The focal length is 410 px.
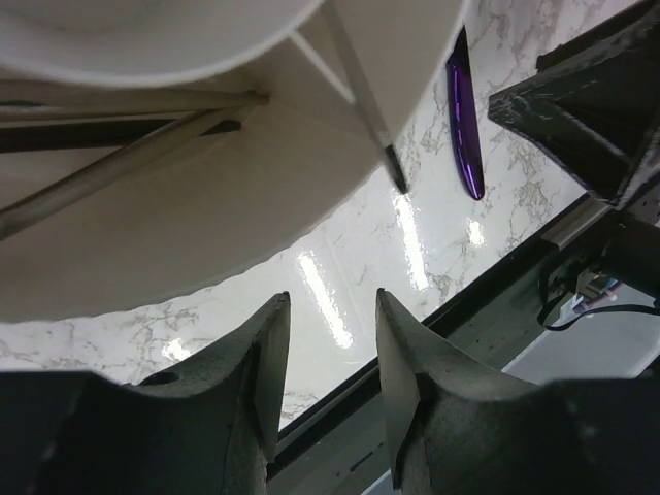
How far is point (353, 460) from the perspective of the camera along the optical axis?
340 millimetres

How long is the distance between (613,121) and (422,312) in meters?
0.18

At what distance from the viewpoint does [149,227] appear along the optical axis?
0.10 m

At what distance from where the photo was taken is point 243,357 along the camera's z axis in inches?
3.35

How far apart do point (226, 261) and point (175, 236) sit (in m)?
0.02

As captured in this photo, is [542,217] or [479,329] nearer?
[542,217]

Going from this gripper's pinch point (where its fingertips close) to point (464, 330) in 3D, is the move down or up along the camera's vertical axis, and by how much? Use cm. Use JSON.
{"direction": "down", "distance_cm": 5.2}

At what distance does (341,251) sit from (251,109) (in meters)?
0.11

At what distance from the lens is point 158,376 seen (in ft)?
0.24

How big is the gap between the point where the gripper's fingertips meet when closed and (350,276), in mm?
97

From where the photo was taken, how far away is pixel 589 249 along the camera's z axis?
1.279ft

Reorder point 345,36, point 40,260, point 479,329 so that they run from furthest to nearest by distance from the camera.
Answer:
point 479,329
point 345,36
point 40,260

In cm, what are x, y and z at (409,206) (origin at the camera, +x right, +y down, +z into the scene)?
(4.5, -2.6, 24.6)

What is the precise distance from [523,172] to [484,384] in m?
0.26

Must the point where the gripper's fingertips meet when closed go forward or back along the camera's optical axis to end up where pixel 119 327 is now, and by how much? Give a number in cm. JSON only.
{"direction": "forward", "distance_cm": 3.1}

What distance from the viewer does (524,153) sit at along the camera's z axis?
0.932 ft

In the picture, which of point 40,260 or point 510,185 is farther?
point 510,185

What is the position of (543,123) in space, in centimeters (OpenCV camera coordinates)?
(9.6, -5.8, 18.4)

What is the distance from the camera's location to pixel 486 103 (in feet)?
0.79

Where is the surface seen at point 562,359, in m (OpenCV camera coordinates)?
(0.291, 0.142, 0.516)

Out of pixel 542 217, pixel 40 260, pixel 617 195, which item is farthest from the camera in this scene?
pixel 542 217

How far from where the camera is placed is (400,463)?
0.09m

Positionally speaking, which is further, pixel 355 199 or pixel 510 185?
pixel 510 185

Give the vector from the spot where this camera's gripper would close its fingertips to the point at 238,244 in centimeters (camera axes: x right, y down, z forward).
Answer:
(-2.0, -2.0, -6.0)

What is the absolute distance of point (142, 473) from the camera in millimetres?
41

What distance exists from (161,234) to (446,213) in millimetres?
208

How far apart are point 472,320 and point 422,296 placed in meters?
0.08
